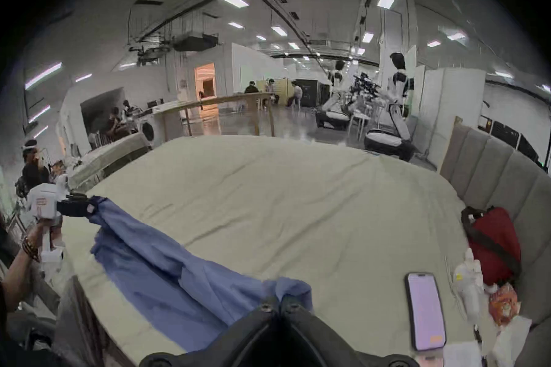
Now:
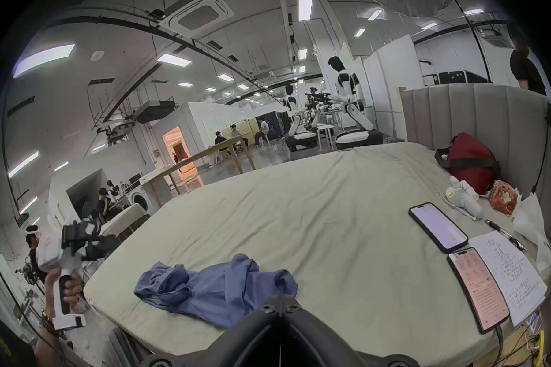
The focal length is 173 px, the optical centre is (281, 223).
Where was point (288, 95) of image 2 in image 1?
[336, 70]
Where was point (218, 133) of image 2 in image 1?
[251, 83]
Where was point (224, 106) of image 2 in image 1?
[268, 58]
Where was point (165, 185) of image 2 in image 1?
[177, 120]
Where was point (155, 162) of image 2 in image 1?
[179, 93]
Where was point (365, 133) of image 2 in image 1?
[398, 140]
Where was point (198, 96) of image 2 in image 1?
[244, 40]
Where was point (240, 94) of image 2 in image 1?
[288, 51]
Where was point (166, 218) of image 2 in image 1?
[158, 162]
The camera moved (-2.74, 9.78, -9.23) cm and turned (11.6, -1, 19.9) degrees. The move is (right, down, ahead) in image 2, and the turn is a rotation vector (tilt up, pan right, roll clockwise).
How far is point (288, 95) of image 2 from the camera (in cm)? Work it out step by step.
Same point in image 1: (336, 70)
Lens distortion: too large to triangulate
Estimated depth: about 309.0 cm
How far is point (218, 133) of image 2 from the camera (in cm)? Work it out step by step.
Same point in image 1: (251, 83)
Lens distortion: too large to triangulate
Estimated depth: about 596.5 cm
